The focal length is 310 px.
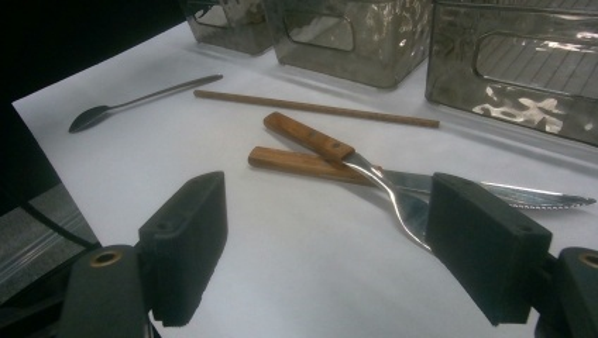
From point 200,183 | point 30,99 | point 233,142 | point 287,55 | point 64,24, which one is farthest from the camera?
point 64,24

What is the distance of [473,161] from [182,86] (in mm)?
311

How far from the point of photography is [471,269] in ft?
0.26

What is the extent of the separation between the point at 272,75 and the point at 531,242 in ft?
1.01

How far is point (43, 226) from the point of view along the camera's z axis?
132.0cm

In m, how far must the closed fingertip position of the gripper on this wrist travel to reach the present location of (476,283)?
0.06

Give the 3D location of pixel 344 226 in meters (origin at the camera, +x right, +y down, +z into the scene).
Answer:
(0.027, 0.034, 0.182)

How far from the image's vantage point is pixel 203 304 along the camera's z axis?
165 mm

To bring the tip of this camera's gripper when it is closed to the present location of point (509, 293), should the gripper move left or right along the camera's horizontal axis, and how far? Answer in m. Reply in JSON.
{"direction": "right", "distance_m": 0.038}

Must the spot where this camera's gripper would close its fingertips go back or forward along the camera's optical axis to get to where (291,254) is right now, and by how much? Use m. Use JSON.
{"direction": "forward", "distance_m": 0.064}

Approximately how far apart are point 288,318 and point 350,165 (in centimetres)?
9.6

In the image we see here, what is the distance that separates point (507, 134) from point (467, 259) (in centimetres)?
16.7

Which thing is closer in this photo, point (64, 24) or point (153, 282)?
point (153, 282)

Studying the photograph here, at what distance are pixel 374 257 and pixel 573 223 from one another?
0.10m

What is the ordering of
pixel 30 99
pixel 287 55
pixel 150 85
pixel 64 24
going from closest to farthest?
pixel 287 55
pixel 150 85
pixel 30 99
pixel 64 24

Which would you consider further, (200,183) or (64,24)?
(64,24)

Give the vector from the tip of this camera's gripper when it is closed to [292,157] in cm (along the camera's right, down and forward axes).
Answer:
(-1.3, -1.5, 10.8)

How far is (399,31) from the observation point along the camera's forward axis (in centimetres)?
23.7

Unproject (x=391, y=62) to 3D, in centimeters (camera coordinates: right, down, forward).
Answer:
(7.6, -8.7, 25.0)

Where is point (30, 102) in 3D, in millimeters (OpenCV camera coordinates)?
(-375, -94, 425)

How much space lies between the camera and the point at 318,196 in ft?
0.66

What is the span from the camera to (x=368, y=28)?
23.8cm

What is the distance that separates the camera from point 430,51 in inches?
8.49

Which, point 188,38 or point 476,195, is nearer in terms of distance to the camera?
point 476,195

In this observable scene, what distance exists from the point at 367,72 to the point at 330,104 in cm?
4.2

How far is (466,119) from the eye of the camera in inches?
8.87

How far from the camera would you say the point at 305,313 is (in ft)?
0.49
